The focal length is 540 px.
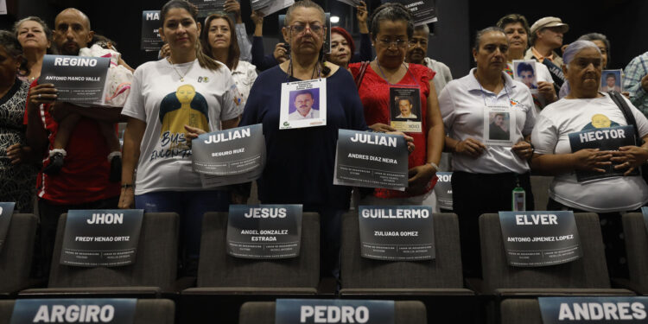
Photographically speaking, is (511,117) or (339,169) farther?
(511,117)

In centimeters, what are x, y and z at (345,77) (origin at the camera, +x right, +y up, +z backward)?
(8, 33, -211)

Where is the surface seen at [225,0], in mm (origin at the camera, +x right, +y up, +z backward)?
(-608, 994, -3301)

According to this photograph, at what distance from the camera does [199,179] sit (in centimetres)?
208

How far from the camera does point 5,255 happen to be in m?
1.84

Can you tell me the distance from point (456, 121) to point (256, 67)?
1.45 meters

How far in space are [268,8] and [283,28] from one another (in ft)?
2.99

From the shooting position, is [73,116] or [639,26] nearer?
[73,116]

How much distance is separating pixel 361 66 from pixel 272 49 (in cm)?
499

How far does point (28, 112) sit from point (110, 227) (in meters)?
1.02

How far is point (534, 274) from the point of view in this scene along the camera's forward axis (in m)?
1.82

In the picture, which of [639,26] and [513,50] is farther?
[639,26]

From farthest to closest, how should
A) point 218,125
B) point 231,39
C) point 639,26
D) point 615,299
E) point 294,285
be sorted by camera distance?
point 639,26
point 231,39
point 218,125
point 294,285
point 615,299

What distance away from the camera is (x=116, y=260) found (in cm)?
184

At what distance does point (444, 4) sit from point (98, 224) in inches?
234

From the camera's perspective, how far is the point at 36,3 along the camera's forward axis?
6.04m

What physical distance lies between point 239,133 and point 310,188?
34cm

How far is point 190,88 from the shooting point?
7.09ft

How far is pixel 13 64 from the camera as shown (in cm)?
258

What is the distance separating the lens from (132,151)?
2.19 m

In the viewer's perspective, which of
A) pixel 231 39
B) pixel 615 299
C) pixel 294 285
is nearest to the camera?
pixel 615 299

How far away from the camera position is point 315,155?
200 centimetres

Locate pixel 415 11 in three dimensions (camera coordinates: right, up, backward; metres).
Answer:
(0.52, 0.87, -3.09)
